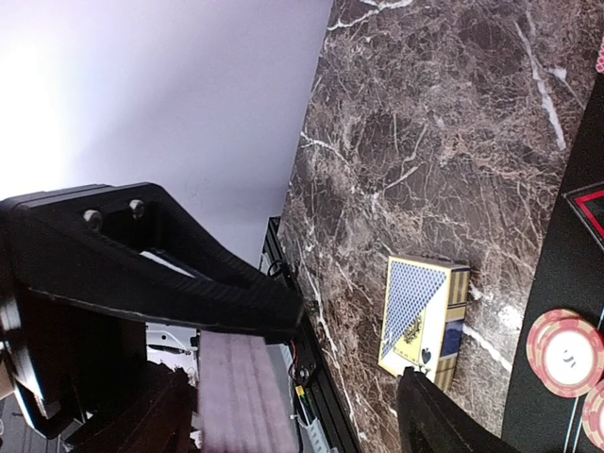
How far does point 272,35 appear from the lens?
0.415m

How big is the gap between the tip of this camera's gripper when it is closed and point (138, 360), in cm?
9.0

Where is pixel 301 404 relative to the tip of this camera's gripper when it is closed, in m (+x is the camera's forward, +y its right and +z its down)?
(0.340, 0.012, 0.212)

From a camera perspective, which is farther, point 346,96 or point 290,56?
point 290,56

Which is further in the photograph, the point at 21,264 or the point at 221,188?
the point at 221,188

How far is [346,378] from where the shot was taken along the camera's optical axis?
1.060 feet

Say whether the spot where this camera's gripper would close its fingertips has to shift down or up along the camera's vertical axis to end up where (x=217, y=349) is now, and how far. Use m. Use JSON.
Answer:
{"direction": "up", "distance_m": 0.024}

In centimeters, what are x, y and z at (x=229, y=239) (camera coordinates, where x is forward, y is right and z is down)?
(61.6, -12.3, 2.3)

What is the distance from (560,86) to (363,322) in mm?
258

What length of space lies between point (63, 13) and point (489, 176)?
1.784 feet

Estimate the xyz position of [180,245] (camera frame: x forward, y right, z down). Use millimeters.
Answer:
(108, -39, 6)

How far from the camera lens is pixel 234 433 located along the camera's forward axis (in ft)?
0.155

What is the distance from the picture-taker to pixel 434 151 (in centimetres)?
21.7

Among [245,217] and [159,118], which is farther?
[245,217]

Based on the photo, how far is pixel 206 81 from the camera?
1.419 feet

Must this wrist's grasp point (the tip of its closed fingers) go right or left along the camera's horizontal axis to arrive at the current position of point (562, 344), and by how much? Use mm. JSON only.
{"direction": "right", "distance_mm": 129}

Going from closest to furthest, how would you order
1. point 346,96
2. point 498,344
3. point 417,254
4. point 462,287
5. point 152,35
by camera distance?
point 498,344
point 462,287
point 417,254
point 346,96
point 152,35

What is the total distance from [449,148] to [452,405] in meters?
0.181

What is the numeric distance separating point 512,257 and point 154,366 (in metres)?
0.201

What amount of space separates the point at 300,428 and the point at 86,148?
1.794 feet

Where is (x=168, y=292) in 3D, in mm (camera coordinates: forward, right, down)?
(72, -30, 15)

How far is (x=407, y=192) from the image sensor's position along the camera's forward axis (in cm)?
24.8

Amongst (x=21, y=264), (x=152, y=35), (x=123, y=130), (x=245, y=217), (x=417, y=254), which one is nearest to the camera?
(x=21, y=264)

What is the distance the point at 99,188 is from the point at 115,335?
6.2cm

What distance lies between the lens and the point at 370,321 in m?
0.291

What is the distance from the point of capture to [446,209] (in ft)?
0.677

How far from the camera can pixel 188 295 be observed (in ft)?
0.239
